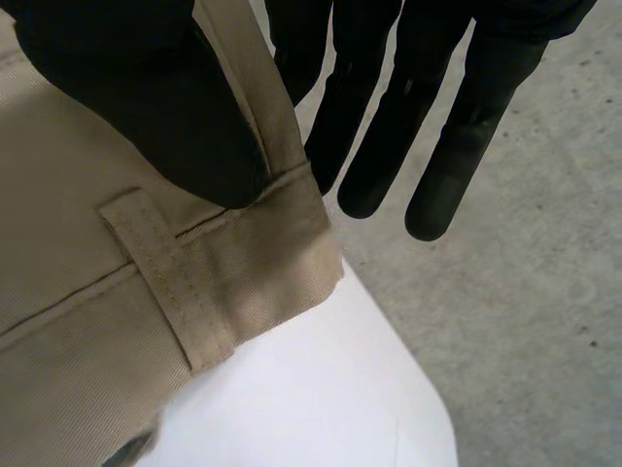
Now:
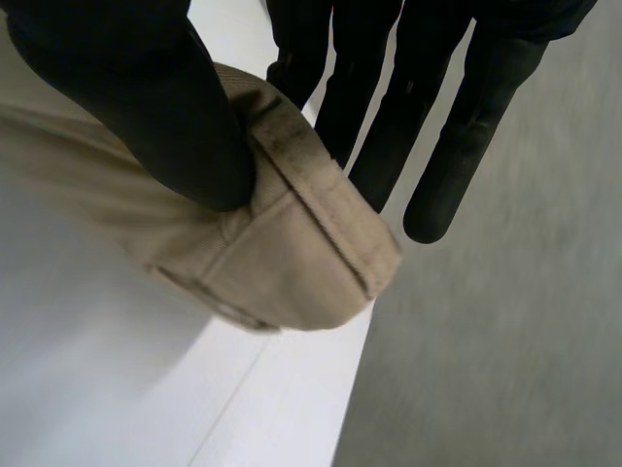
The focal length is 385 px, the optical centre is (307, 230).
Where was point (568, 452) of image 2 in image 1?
out of view
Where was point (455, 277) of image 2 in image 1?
[541, 408]
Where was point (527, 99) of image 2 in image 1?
[578, 193]
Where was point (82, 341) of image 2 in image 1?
out of view
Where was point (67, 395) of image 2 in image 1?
out of view
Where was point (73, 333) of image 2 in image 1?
out of view
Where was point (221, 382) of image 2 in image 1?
out of view
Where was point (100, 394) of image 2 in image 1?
out of view
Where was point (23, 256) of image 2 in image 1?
out of view
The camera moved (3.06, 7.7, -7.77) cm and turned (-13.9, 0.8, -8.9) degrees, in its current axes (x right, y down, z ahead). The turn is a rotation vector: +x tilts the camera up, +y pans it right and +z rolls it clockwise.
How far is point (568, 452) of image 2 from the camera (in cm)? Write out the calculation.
Same point in image 1: out of view, so can't triangulate
Depth by eye ≈ 70.4 cm
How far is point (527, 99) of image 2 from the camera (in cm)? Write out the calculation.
Same point in image 1: (578, 193)
Lens distortion: small
Without the rotation = (578, 193) rotated by (13.9, -0.8, 8.9) degrees = (591, 140)
Disparity in x = 591 - 527 = 64 px
Pixels from centre = 591 - 307 = 284 px
Depth = (focal length · move right - pixels from centre · move ahead) / disparity = (385 · 3.06 - 284 · (-7.77)) / 64 = (1178.1 - (-2206.68)) / 64 = 3384.78 / 64 = 52.9 cm
